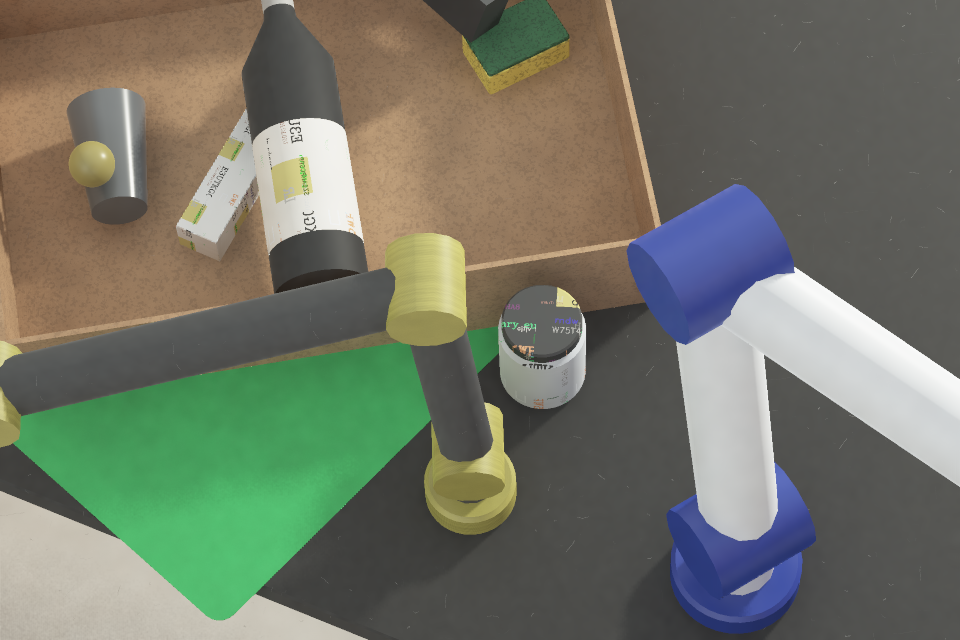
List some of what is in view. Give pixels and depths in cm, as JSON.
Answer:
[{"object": "sponge", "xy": [518, 45], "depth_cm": 295.2}, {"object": "bottle", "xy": [301, 154], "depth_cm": 281.2}]

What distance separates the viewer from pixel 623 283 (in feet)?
9.292

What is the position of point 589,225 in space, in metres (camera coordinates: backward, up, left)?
(-2.909, 0.089, -0.103)

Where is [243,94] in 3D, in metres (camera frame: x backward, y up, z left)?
(-2.982, 0.218, 0.229)

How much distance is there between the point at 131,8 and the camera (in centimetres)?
300.7

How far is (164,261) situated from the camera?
2903 mm

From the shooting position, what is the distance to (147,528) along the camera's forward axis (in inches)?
109.64

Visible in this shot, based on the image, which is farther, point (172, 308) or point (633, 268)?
point (172, 308)

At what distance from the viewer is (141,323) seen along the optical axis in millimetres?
2743

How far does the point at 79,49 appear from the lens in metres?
3.010

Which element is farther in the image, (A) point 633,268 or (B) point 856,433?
(B) point 856,433

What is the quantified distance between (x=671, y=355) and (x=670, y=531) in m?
0.229

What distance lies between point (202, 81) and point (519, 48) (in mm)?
311

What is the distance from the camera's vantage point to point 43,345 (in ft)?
9.017

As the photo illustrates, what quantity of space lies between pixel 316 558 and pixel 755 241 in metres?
0.635

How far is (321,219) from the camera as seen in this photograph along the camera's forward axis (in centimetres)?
278.6

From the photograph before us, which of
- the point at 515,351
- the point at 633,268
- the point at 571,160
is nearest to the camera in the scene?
the point at 633,268

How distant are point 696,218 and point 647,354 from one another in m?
0.531
